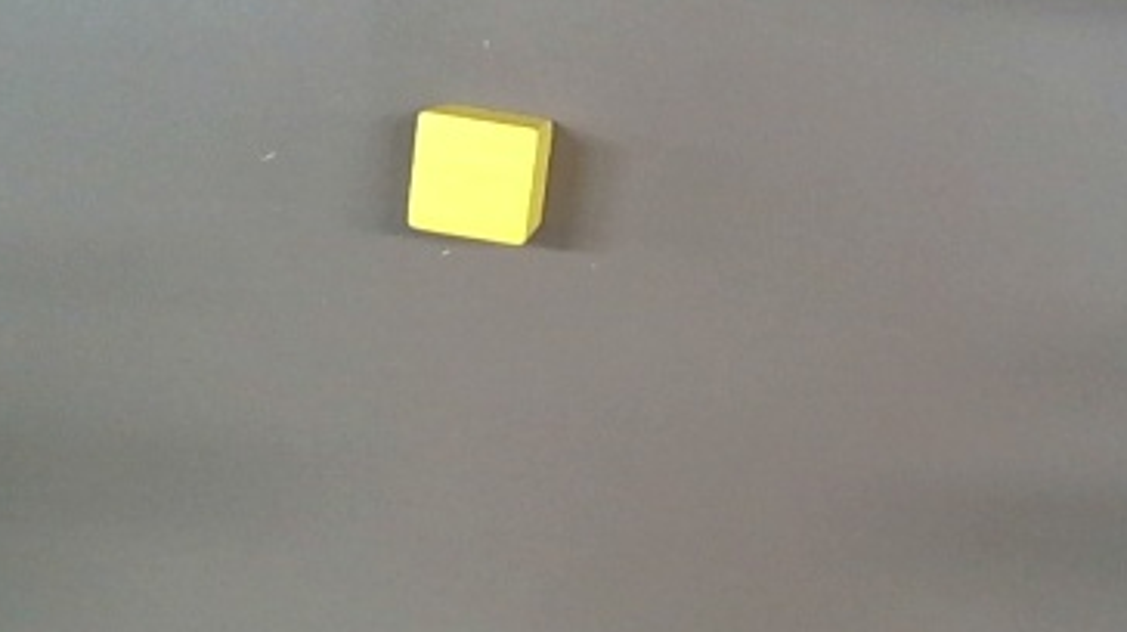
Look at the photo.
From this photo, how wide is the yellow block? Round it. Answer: About 5 cm, judging by the image.
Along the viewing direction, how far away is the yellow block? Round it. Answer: It's about 49 cm away.
